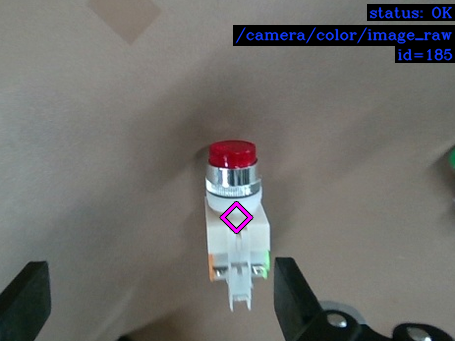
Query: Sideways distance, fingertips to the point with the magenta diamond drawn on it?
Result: Just about 0.034 meters to the right.
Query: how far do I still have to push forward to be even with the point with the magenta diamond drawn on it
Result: Around 0.021 meters to go.
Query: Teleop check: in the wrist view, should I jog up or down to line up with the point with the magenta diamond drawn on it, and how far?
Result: 0.015 meters up in the tool frame.
